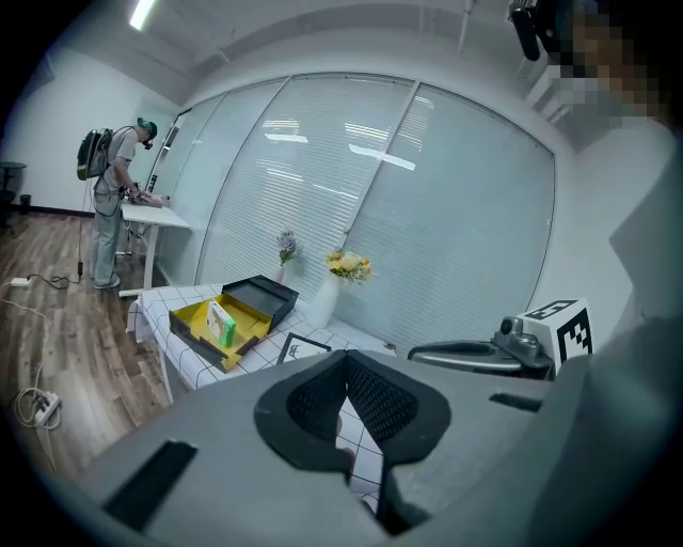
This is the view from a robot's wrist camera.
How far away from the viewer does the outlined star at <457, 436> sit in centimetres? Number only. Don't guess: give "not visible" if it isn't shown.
not visible
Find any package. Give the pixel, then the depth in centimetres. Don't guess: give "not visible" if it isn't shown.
<222, 321>, 32.7 cm
